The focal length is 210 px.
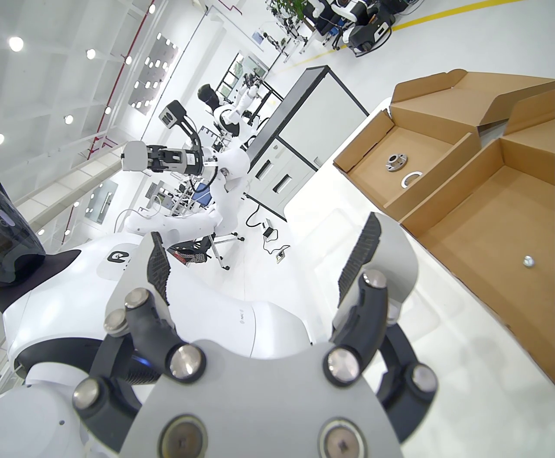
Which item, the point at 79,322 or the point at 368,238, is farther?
the point at 79,322

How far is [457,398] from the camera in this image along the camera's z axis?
256 millimetres

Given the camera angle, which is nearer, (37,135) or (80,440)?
(80,440)

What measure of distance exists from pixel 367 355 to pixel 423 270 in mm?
422

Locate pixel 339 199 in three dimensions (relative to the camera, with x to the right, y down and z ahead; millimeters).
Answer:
(239, -77, 685)

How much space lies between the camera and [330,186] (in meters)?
0.763

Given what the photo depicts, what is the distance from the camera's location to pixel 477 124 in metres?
0.360

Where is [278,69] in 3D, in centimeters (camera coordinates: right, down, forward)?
(28.7, -373.1, 492.3)

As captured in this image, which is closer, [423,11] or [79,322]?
[79,322]

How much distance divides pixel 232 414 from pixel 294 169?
1.119 metres

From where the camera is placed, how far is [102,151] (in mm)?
5723

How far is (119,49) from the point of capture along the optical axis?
15.521 ft

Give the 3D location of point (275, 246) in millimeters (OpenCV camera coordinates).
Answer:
(90, 275, 2431)

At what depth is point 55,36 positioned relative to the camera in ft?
10.877

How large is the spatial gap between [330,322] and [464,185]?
395mm

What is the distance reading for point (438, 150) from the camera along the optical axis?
469mm

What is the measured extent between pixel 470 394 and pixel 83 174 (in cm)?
685.4

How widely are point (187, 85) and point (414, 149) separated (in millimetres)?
6249

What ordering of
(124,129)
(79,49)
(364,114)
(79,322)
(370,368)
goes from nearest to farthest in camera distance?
(79,322)
(370,368)
(364,114)
(79,49)
(124,129)

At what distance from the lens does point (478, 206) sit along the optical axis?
1.144 ft

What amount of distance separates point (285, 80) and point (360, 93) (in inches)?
102.11

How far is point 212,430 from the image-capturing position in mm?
45

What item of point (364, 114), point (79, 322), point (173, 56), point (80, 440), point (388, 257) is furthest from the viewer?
point (173, 56)
